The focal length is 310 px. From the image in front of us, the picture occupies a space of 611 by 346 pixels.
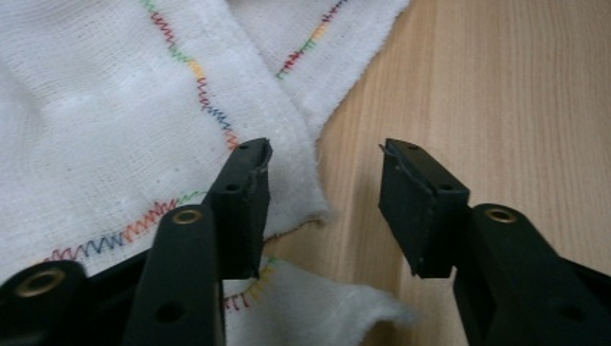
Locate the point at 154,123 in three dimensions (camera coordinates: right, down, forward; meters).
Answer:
(-0.057, -0.019, 0.118)

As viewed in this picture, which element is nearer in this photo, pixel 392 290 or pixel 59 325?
pixel 59 325

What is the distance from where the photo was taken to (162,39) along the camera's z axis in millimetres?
129

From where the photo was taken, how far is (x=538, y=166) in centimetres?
11.4

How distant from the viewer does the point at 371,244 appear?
0.351 ft

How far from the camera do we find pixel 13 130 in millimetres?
112

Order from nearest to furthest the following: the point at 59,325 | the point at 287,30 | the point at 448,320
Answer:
1. the point at 59,325
2. the point at 448,320
3. the point at 287,30

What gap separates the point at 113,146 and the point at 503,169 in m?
0.143

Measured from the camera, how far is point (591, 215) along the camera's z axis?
0.107 meters

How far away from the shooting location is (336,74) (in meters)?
0.132

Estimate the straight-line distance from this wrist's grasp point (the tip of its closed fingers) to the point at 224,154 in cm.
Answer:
4.0

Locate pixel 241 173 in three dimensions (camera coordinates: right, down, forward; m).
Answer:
(-0.016, 0.000, 0.079)

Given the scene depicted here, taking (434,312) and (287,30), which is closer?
(434,312)

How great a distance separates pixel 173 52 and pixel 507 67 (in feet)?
0.459

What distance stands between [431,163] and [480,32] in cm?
9.4

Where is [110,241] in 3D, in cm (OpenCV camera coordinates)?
(-6.4, 2.2, 10.1)

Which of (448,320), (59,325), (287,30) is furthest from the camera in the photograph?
(287,30)

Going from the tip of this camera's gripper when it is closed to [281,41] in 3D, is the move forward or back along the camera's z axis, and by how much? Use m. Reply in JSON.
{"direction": "forward", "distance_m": 0.029}

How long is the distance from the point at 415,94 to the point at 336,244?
0.069 m

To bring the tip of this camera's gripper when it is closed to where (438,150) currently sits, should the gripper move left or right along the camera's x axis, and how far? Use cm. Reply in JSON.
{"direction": "right", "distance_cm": 4.1}

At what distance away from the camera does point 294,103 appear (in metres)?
0.128

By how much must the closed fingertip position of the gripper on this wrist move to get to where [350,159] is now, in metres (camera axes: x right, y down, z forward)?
(0.007, -0.007, 0.007)

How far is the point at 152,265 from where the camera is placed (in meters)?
0.055

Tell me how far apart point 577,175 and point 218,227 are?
0.413ft

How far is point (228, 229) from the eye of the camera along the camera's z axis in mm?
74

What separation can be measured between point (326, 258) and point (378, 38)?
0.097m

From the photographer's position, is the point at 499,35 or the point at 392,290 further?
the point at 499,35
